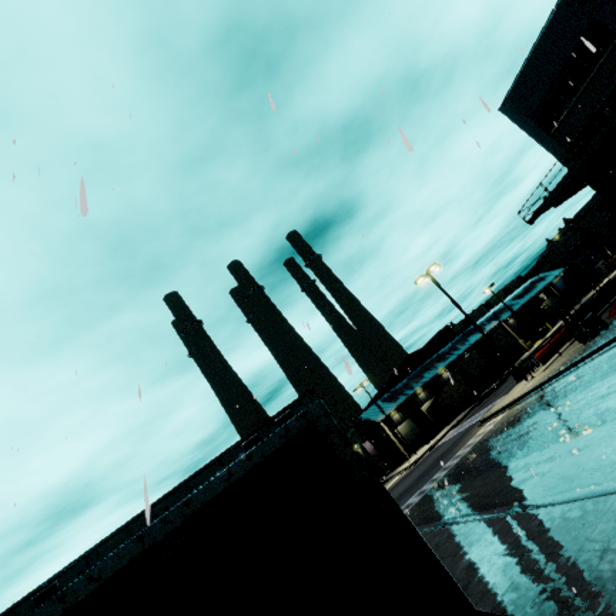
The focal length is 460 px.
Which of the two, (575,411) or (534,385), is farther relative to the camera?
(534,385)

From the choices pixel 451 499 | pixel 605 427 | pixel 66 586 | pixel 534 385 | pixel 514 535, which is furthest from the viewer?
pixel 534 385

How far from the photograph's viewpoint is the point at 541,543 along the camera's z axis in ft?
25.8

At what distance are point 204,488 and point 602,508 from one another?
688 centimetres

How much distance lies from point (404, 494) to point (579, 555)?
2722cm

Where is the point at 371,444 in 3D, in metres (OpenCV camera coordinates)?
(8.81, 17.80, 62.00)

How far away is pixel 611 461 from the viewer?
9.13 meters

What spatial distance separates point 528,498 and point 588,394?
6.21 m

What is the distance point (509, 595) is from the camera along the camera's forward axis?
286 inches

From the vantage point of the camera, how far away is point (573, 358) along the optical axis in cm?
2273

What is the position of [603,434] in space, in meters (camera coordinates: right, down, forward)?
(7.32, 3.08, 10.79)

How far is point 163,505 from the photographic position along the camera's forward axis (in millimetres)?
3387

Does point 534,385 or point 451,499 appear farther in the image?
point 534,385

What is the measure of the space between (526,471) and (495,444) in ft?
27.1

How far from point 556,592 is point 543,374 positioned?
23.1m

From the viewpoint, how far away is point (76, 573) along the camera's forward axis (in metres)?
3.20

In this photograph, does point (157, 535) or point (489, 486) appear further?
point (489, 486)

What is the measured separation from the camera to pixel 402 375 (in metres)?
64.8

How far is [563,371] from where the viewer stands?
73.7 feet

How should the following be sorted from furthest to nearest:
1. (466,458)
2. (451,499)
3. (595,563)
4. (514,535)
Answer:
(466,458), (451,499), (514,535), (595,563)

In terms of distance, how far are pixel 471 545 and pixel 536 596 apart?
442cm

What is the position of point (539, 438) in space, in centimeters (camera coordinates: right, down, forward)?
(810, 448, 1547)

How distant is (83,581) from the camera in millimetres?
3143
